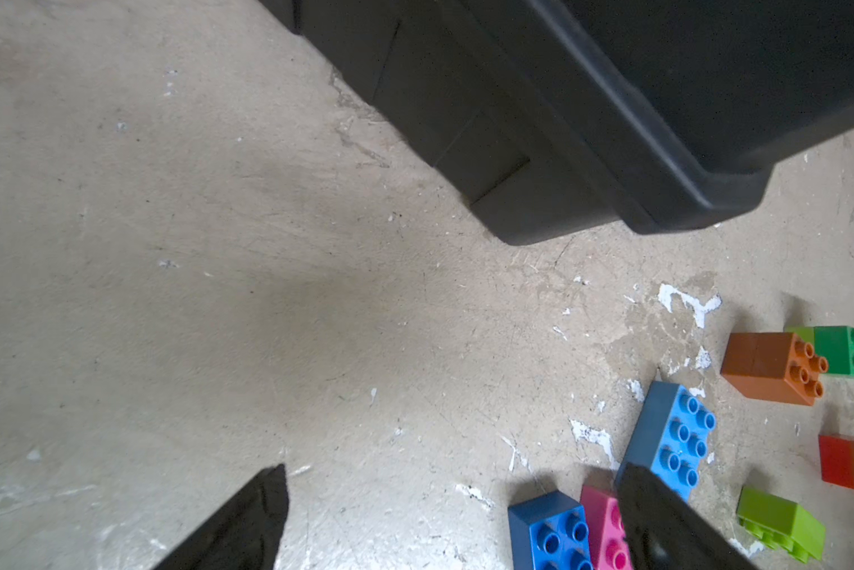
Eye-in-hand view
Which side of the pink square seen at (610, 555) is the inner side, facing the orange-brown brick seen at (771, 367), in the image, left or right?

Right.

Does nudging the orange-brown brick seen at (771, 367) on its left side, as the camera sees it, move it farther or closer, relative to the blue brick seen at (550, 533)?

Farther.

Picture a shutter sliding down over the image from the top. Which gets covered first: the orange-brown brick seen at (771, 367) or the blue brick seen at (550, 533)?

The orange-brown brick.

